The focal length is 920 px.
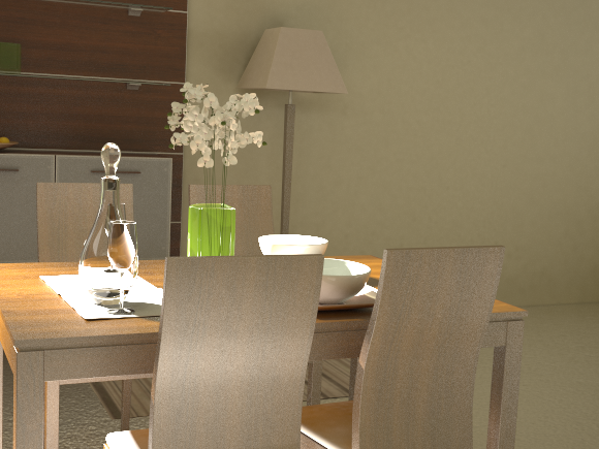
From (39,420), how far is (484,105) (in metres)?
4.66

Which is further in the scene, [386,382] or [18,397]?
[386,382]

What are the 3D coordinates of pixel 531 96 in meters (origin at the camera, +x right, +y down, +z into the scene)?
(1.63, -0.90, 6.35)

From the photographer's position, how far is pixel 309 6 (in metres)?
5.62

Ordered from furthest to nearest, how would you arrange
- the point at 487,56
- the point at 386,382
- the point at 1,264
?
1. the point at 487,56
2. the point at 1,264
3. the point at 386,382

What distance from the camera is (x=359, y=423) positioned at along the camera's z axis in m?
2.29

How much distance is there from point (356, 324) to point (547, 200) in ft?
14.6

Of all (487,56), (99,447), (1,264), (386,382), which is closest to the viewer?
(386,382)

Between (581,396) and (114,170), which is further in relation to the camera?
(581,396)

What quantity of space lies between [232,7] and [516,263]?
2.71 m

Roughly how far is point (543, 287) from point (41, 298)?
4.80 m

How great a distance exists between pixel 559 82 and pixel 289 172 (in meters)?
2.29

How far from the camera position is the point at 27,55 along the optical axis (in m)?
5.00

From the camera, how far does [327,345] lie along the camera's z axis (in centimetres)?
240

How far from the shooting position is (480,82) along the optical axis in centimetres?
618

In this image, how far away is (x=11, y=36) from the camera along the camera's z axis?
195 inches

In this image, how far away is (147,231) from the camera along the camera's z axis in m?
5.03

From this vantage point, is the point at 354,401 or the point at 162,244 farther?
the point at 162,244

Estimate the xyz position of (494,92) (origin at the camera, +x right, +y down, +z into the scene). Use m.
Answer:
(1.34, -0.91, 6.23)

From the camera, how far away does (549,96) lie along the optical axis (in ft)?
21.0

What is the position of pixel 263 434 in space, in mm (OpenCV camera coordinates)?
(-82, 487, 2132)

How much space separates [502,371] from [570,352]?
9.45 ft

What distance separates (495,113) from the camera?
246 inches
